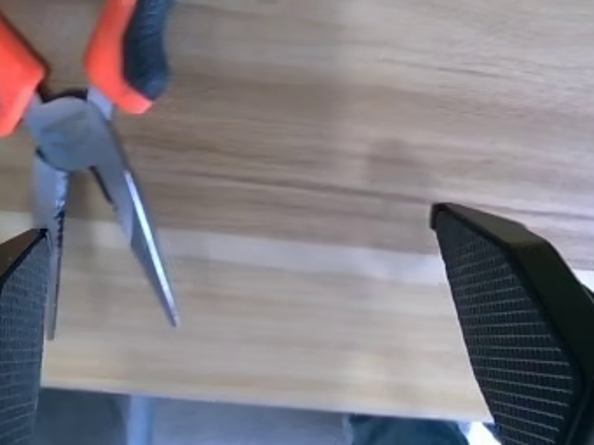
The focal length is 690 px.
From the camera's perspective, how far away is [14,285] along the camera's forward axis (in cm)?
10.2

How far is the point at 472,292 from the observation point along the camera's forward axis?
127 millimetres

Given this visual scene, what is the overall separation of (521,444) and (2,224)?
138 millimetres

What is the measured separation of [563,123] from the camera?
0.187 meters

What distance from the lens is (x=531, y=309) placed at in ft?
0.339

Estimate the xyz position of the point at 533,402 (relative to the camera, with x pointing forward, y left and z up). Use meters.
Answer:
(0.103, -0.033, -0.025)

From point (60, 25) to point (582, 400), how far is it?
129mm

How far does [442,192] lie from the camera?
0.190 m

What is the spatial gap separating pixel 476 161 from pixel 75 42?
0.350ft

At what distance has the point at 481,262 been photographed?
0.404 feet

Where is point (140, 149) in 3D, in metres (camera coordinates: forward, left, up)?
(0.171, 0.040, 0.019)

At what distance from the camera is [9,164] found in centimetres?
17.3

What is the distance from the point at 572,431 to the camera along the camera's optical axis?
0.092 m

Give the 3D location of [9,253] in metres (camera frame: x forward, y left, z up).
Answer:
(0.110, 0.048, -0.005)

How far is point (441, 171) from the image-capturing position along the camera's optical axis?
0.188m
